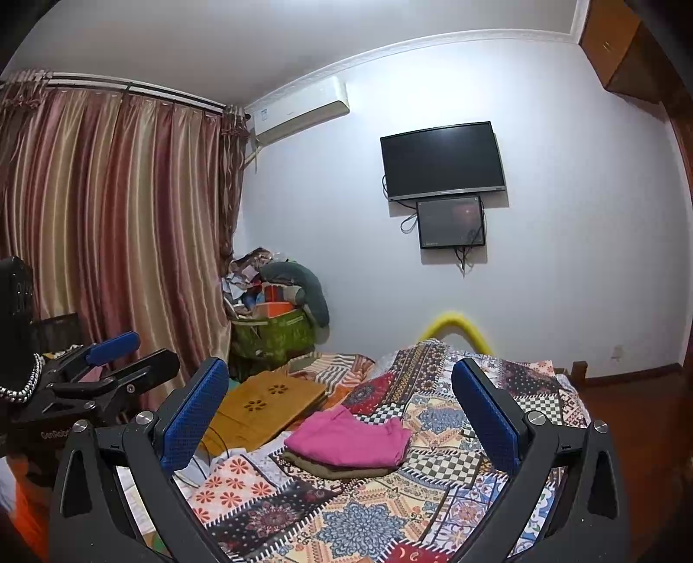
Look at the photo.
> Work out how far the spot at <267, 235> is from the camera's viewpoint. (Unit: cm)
219.9 cm
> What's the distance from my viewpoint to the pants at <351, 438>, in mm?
525 mm
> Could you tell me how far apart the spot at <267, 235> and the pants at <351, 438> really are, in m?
1.951 m
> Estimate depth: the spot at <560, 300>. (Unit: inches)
48.0 in
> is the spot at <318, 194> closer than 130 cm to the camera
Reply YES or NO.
NO
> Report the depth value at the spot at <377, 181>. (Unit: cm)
168.0 cm
